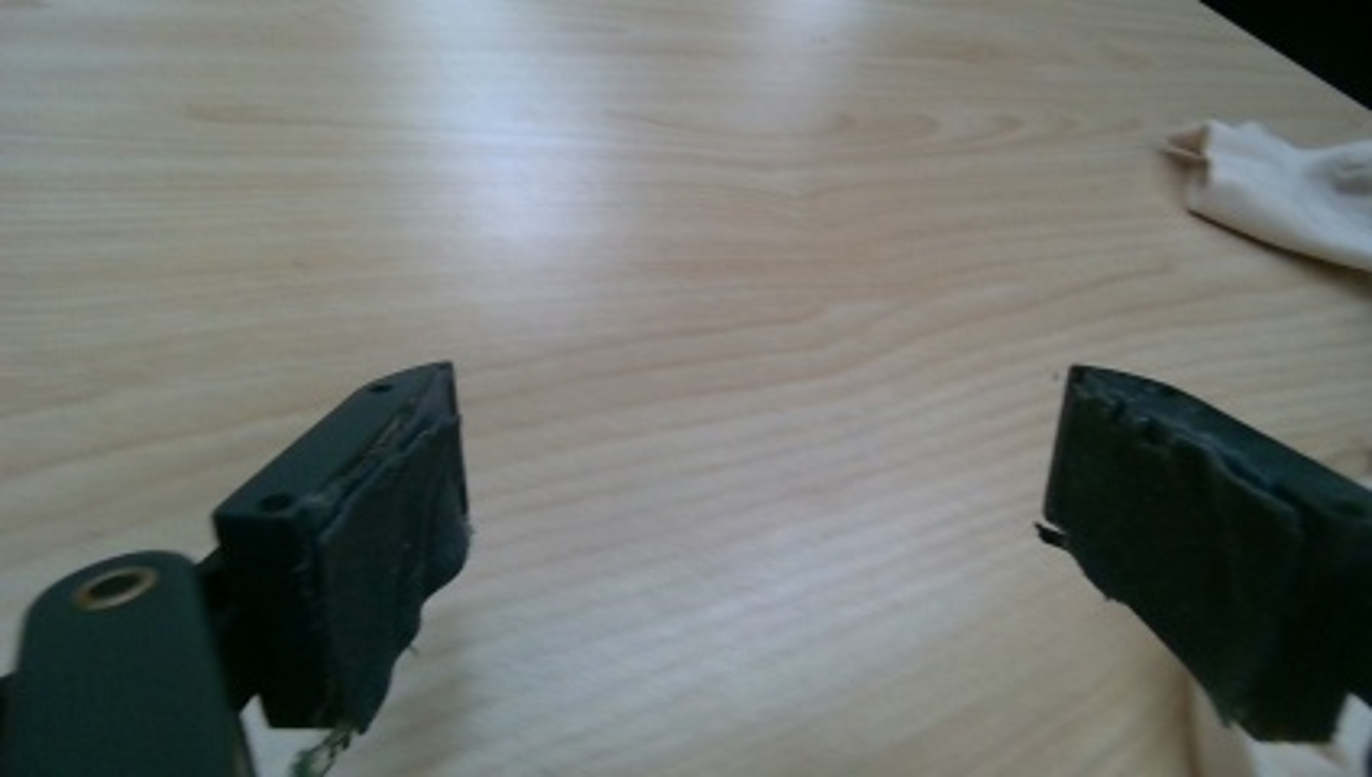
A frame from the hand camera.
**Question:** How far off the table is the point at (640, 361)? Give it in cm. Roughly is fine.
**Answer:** ~0 cm

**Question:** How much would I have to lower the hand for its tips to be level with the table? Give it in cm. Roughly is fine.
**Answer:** ~4 cm

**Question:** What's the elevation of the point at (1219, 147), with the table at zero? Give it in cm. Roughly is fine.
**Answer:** ~2 cm

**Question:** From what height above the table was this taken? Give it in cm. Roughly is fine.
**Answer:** ~12 cm

